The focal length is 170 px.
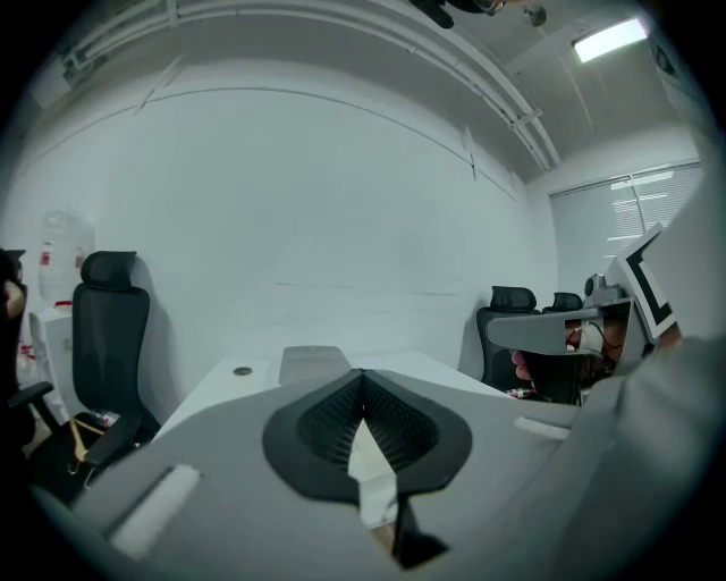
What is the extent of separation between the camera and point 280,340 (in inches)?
25.07

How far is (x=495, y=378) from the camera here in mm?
810

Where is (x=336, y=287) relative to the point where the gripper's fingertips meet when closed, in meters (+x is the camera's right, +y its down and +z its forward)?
(-0.120, -0.053, 0.610)

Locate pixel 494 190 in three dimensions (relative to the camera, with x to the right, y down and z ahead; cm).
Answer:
(120.2, -89.4, 121.6)

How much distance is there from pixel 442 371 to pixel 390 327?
311 millimetres

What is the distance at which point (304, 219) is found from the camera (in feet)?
2.18

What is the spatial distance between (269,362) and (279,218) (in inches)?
22.48

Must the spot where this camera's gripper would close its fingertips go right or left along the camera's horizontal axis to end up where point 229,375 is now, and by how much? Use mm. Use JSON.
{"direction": "left", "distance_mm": 443}

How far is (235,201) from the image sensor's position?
1.823 ft

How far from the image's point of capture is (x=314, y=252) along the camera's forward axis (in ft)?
2.25

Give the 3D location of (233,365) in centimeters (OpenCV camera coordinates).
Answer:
(-46.6, 28.3, 49.8)

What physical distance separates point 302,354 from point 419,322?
61.4cm

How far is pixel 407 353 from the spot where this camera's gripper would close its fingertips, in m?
0.78

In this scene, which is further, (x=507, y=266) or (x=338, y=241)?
(x=507, y=266)

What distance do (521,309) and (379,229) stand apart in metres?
1.07

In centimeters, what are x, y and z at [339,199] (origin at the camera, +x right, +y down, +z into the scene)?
(-10.3, -39.9, 71.9)

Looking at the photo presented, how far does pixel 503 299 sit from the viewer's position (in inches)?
37.29

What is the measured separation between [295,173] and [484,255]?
1314 millimetres

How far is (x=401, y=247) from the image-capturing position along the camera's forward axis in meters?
0.83

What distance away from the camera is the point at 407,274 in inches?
33.42

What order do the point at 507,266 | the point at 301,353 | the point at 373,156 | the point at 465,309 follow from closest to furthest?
the point at 301,353 → the point at 373,156 → the point at 465,309 → the point at 507,266

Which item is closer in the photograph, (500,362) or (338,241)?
(338,241)

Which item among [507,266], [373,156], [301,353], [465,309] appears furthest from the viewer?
[507,266]

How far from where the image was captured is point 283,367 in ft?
1.37

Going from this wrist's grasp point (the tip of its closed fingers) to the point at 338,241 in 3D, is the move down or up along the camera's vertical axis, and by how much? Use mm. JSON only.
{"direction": "up", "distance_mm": 254}

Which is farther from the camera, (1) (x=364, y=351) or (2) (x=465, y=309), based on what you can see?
(2) (x=465, y=309)

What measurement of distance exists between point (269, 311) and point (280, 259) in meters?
0.21
